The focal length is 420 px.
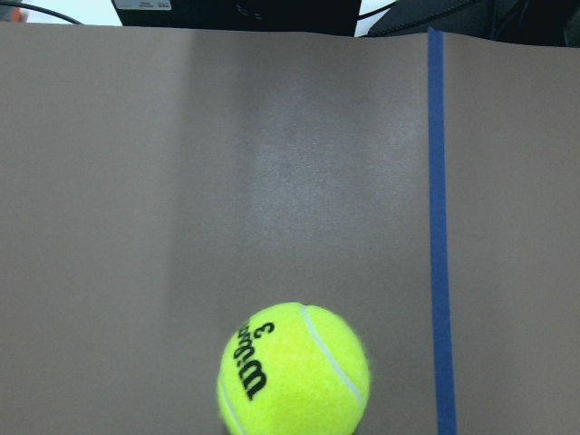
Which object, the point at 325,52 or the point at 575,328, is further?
the point at 325,52

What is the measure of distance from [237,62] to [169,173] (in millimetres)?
92

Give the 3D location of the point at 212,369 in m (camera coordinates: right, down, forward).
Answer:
(-0.042, 0.084, 0.228)

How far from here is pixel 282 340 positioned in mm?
175

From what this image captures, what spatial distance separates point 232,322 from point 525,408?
16.4 centimetres

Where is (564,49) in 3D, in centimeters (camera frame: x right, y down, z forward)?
(19.3, -11.8, 29.3)

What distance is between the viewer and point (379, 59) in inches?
11.42

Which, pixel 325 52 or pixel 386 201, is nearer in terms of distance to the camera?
pixel 386 201

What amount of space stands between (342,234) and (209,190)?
0.282 feet

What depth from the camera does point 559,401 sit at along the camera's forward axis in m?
0.223

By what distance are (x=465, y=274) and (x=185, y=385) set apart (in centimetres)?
17.0

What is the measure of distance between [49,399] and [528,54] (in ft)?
1.213

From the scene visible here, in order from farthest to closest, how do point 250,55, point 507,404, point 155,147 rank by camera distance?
1. point 250,55
2. point 155,147
3. point 507,404

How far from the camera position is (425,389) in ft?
0.738

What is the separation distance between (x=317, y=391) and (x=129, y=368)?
0.117 metres

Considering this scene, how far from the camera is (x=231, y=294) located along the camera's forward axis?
0.240 meters

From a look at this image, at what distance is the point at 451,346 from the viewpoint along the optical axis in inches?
9.14

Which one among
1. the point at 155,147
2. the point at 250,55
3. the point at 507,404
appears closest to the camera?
the point at 507,404

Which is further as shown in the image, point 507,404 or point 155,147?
point 155,147

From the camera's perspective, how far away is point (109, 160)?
0.266m

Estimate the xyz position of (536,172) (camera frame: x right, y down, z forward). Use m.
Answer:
(0.156, -0.028, 0.264)

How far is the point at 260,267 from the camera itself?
0.804ft

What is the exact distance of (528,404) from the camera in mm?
223
